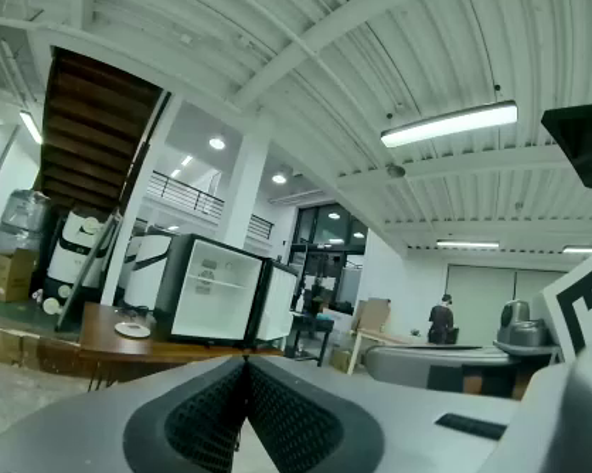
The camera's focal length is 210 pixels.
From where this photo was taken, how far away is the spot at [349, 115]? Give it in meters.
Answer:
That's 2.92 m.
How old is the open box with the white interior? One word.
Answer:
Unknown
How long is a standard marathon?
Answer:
A standard marathon is about 42.2 kilometres long.
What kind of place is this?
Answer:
An indoor workshop or industrial-style space
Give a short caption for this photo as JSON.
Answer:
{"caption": "A gripper's view of a workshop with an open white-lined cabinet on a wooden table"}
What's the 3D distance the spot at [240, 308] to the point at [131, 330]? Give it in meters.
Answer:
They're about 0.72 m apart.
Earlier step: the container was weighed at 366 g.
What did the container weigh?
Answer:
The container weighed 366 g.
